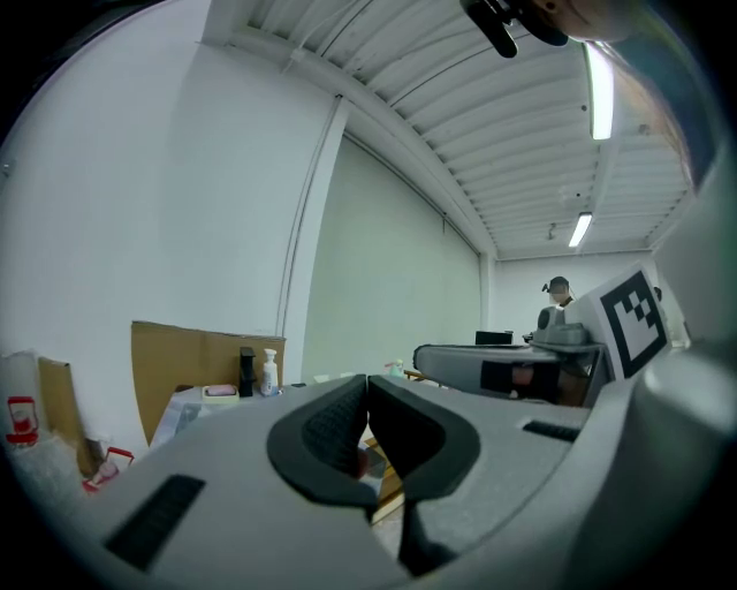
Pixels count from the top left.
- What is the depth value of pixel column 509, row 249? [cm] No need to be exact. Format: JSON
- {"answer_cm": 367}
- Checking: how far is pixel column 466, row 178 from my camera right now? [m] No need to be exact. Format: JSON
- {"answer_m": 1.94}
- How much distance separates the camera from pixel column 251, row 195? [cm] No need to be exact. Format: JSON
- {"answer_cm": 63}
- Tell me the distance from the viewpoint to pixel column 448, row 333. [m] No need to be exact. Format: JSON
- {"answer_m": 2.19}
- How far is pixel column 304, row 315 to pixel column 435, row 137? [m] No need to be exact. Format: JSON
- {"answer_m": 2.18}
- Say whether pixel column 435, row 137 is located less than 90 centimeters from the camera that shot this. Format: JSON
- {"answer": false}
